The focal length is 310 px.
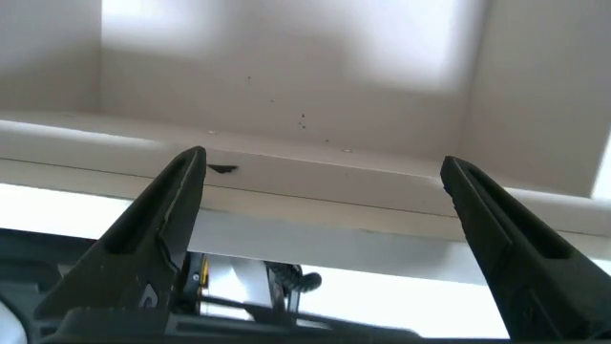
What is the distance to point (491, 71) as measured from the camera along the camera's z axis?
25.1cm

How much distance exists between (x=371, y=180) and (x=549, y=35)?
16.4 centimetres

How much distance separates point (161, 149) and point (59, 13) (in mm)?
176

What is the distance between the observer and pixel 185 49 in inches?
10.79

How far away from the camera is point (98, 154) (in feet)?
0.468

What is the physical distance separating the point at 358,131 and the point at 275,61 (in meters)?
0.096

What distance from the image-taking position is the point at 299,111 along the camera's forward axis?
28.2 centimetres

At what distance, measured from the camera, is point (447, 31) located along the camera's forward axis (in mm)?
269

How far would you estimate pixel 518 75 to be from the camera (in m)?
0.218

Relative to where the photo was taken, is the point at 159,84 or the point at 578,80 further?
the point at 159,84

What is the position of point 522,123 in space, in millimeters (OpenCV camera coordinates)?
(146, -31, 208)

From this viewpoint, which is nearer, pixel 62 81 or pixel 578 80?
pixel 578 80

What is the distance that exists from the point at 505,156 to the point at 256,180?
7.18 inches

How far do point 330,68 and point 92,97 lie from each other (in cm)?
20.8

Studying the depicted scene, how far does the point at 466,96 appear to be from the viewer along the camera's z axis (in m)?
0.277

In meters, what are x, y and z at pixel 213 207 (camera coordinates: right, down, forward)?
(-0.036, 0.015, 0.125)

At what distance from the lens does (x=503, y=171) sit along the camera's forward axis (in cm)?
21.9

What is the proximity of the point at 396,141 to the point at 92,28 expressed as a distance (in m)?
0.279

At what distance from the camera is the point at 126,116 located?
28.2 centimetres

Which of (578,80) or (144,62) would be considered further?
(144,62)

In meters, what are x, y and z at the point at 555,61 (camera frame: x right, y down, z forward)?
(0.151, -0.066, 0.188)
